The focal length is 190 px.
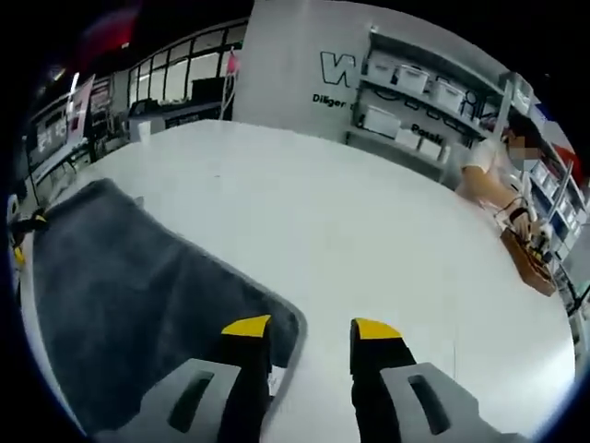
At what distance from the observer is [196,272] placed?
195mm

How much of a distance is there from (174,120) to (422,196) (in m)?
2.51

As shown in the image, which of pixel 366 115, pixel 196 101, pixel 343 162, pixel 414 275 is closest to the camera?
pixel 414 275

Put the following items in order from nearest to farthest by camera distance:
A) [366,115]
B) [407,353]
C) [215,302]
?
1. [407,353]
2. [215,302]
3. [366,115]

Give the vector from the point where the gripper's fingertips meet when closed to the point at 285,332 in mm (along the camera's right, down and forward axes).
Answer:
(-31, 43, 38)

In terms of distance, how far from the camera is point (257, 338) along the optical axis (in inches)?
3.08

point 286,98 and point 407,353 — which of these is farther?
point 286,98

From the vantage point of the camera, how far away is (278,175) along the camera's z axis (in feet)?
1.40

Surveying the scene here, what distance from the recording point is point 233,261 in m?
0.22

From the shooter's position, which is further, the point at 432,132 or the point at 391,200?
the point at 432,132

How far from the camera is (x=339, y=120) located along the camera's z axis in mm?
2180

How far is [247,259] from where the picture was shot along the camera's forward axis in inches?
9.08

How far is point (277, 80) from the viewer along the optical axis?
2.05m

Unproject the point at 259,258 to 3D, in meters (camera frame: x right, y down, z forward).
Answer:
(-0.058, 0.037, 0.236)

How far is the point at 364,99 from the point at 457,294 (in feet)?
7.98

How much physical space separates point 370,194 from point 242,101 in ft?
9.04

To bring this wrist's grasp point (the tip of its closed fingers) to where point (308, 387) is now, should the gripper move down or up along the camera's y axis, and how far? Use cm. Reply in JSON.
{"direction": "down", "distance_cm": 8.3}

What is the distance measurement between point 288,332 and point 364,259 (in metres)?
0.15

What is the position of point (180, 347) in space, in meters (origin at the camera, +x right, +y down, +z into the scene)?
(-0.116, 0.109, 0.127)

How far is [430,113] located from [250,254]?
260.4cm

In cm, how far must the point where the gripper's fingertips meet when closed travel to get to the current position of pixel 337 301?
8.9

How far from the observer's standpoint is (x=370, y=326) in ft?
0.30

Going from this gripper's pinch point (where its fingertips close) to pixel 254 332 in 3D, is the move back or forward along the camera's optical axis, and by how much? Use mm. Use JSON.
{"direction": "back", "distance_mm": 45}

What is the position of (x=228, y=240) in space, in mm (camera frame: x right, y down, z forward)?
(-105, 15, 248)

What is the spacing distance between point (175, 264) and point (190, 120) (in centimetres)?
255.8

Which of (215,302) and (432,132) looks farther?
(432,132)

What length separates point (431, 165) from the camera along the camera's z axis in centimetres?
196.1
